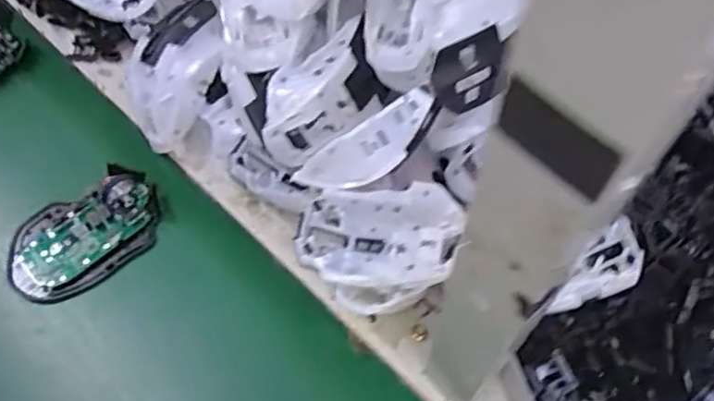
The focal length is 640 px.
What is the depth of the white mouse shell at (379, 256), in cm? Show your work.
Edge pixels: (294, 241), (459, 241)
True span ≈ 10.5 cm
Apparent span = 459 - 294 = 165 px
Depth = focal length × true span / apparent span = 640 × 10.5 / 165 = 40.7 cm
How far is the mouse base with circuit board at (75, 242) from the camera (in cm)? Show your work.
Edge pixels: (11, 285), (157, 188)
True span ≈ 12.6 cm
Apparent span = √((157 - 11)² + (285 - 188)²) = 175 px
Depth = focal length × true span / apparent span = 640 × 12.6 / 175 = 46.1 cm
